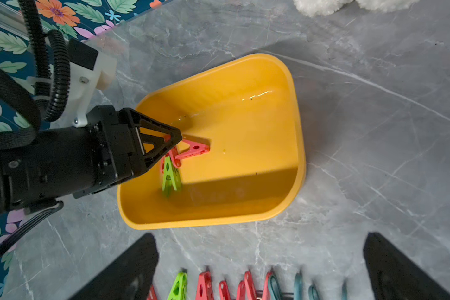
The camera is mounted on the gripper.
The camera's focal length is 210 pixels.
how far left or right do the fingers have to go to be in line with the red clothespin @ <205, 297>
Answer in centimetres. Left 5.9 centimetres
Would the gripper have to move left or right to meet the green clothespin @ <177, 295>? Left
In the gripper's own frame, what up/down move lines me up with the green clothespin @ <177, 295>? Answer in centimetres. Down 20.8 centimetres
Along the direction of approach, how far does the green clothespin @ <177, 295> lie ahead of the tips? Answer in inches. 3.3 inches
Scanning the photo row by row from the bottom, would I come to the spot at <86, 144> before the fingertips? No
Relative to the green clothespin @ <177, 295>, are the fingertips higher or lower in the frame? Higher
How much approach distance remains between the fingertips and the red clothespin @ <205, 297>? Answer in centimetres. 7.3 centimetres
